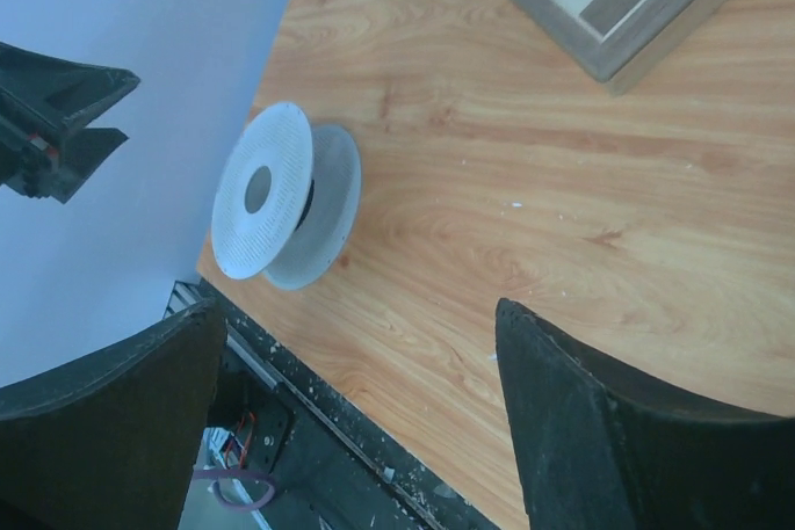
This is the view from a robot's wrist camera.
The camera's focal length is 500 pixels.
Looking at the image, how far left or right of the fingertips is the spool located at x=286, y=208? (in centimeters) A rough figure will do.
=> For the spool located at x=286, y=208: 8 centimeters to the left.
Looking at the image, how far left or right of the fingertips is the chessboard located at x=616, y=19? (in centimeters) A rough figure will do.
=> For the chessboard located at x=616, y=19: 16 centimeters to the right.
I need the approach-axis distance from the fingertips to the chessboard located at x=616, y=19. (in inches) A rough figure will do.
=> About 9 inches, forward only.
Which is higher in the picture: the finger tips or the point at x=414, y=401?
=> In the picture, the finger tips appear higher than the point at x=414, y=401.
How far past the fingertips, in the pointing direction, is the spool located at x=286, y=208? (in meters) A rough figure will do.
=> About 0.26 meters.
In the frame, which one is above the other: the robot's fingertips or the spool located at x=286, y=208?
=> The spool located at x=286, y=208 appears above the robot's fingertips in the frame.
